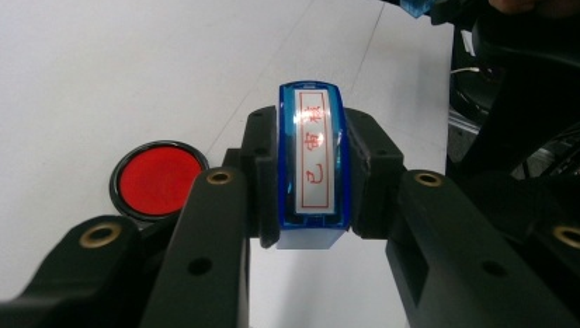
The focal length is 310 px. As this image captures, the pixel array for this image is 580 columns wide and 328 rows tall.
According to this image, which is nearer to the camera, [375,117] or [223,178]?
[223,178]

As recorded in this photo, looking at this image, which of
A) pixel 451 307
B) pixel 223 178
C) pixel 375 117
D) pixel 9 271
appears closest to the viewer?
pixel 451 307

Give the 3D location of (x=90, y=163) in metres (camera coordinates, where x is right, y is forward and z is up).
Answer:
(-0.150, 0.225, 0.001)

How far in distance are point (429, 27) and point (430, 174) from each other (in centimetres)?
43.0

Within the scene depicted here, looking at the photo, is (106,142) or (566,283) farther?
(106,142)

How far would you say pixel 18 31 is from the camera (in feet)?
0.946

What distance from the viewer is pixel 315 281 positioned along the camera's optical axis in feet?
0.674

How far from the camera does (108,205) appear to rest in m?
0.210

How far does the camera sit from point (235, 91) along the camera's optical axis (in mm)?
293

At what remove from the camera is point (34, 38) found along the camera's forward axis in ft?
0.942

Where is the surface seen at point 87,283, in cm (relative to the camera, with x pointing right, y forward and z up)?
(-3.2, 4.8, -1.9)

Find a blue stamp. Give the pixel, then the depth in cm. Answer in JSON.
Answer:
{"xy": [312, 159], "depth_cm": 9.3}

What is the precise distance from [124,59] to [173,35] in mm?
60

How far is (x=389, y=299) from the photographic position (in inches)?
8.17

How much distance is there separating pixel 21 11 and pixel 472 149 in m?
0.555

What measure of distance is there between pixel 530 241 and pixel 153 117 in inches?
10.39

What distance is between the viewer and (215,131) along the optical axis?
262mm

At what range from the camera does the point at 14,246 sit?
18.6 cm
